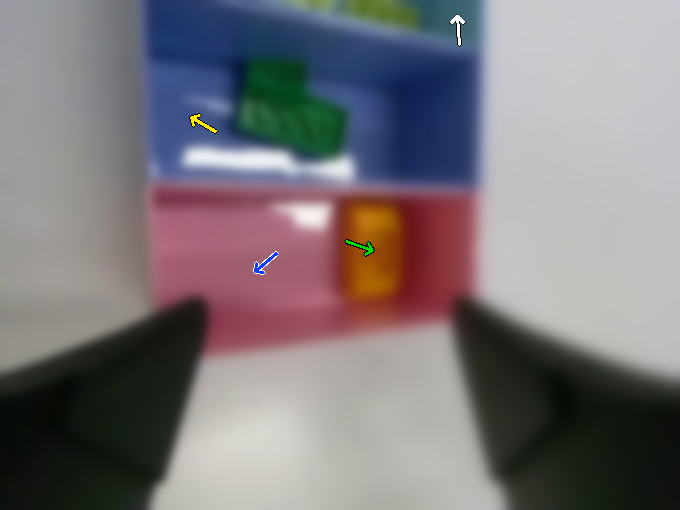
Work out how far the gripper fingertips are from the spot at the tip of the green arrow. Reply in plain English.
0.120 m, roughly.
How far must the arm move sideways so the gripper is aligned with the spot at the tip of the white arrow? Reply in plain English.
0.070 m to the right, approximately.
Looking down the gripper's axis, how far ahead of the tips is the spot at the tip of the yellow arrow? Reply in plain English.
Around 0.123 m forward.
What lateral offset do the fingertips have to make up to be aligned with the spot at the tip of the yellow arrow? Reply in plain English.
Just about 0.077 m to the left.
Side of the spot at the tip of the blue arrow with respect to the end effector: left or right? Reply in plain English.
Left, that's it.
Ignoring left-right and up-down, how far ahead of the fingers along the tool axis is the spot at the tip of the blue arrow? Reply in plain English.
The spot at the tip of the blue arrow: 0.072 m.
